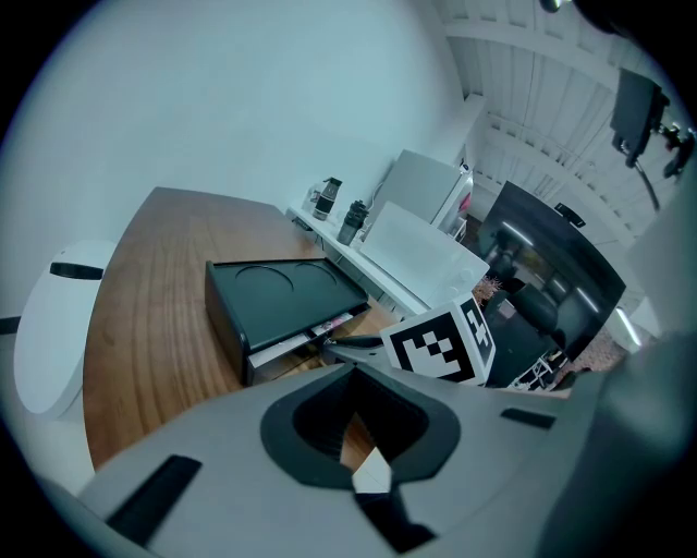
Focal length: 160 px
Operator: Find the distance between the point at (219,217) and the camera.
a. 92.1 centimetres b. 43.9 centimetres c. 20.9 centimetres
Robot: b
Operator: Find the distance between the point at (247,304) and the camera.
a. 17.2 centimetres b. 79.7 centimetres c. 37.0 centimetres
Robot: a
Operator: Find the distance between the point at (373,216) and the camera.
a. 220.7 centimetres b. 123.4 centimetres
Robot: b
Operator: Find the distance between the point at (332,269) and the camera.
a. 35.5 centimetres b. 92.6 centimetres c. 57.3 centimetres d. 22.0 centimetres
Robot: a
